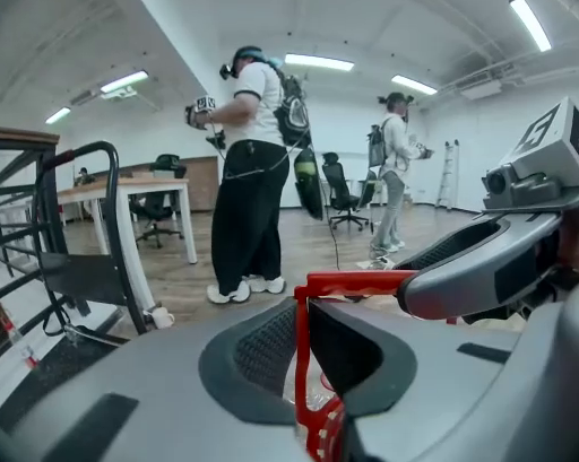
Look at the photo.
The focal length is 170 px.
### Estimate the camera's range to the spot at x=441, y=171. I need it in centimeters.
Somewhere near 368.9cm.

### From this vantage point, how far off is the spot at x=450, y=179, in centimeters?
The spot at x=450, y=179 sits about 344.4cm away.

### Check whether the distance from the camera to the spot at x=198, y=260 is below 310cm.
Yes

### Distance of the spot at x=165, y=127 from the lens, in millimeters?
About 3297mm from the camera.

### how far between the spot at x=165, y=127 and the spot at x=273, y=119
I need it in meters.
It's about 4.448m.

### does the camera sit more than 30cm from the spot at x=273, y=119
Yes

